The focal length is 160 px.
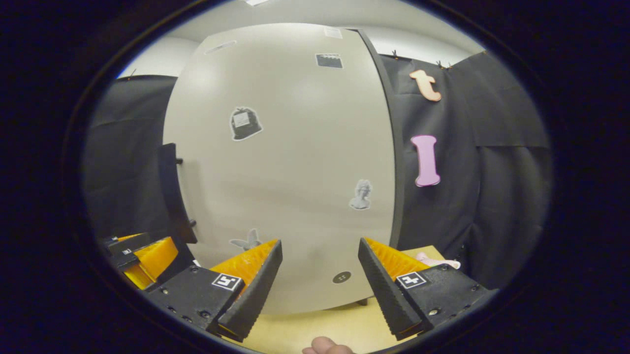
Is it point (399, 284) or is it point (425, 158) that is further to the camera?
point (425, 158)

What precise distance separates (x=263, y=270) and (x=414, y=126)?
0.91 m

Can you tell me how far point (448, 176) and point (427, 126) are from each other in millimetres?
348

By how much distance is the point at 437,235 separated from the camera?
73.6cm

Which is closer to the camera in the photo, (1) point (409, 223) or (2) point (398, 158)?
(2) point (398, 158)

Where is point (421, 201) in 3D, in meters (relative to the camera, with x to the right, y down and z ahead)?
(0.573, 0.131, 0.722)

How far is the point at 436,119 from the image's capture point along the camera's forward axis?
64.0 cm

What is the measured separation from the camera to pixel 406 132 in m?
0.69

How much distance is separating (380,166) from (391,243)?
0.560ft

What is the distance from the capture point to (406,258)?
0.295 ft

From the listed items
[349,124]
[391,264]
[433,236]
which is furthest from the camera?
[433,236]

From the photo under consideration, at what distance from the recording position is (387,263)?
0.09 m

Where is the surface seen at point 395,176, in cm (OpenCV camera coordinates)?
(13.2, -0.7, 23.8)

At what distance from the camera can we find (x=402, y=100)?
0.67 m

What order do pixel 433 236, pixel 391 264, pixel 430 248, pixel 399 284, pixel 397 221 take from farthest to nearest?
pixel 433 236 → pixel 430 248 → pixel 397 221 → pixel 391 264 → pixel 399 284

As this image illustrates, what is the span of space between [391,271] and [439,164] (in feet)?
2.90

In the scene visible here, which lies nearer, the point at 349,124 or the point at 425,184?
the point at 349,124

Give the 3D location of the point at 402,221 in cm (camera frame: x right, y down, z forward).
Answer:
(47.2, 25.8, 74.9)

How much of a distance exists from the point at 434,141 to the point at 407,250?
743mm

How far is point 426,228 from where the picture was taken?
742mm

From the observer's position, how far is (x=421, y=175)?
70.0cm

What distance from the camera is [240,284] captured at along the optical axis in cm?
6.1

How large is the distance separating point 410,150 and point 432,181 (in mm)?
235
